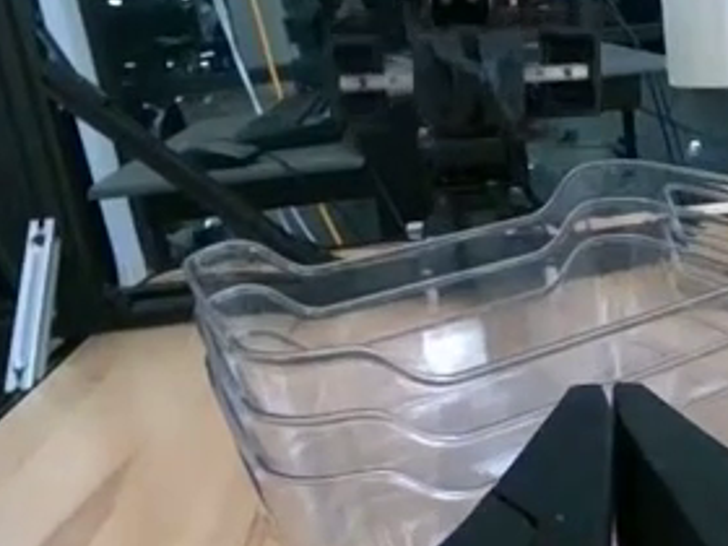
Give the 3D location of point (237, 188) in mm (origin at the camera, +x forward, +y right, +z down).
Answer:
(1184, -161, -113)

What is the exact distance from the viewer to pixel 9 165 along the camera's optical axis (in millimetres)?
785

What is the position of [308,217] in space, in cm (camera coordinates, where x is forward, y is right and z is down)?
(118.7, -7.0, -7.6)

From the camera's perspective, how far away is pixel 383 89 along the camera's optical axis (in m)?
0.563

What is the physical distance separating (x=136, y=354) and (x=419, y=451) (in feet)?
1.624

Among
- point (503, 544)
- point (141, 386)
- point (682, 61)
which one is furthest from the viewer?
point (141, 386)

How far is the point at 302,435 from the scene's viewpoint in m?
0.292

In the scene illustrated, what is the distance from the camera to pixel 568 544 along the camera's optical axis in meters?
0.063

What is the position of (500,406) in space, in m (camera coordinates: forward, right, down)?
(0.289, 0.048, 0.046)

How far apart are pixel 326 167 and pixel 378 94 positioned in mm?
604

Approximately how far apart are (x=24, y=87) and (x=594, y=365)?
0.604 m

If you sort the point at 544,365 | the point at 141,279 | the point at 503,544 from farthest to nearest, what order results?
the point at 141,279
the point at 544,365
the point at 503,544

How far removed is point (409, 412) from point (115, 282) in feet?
1.960

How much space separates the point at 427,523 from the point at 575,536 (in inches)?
9.66

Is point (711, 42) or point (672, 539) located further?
point (711, 42)

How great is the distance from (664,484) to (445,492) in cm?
23.0

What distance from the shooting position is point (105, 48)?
3761 mm

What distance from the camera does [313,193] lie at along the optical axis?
3.852ft

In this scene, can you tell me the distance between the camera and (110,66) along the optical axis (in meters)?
3.768

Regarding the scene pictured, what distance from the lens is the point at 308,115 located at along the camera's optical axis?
1371mm

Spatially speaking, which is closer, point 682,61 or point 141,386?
point 682,61

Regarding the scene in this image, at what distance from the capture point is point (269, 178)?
1172mm

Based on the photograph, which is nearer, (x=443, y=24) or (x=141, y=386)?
(x=443, y=24)
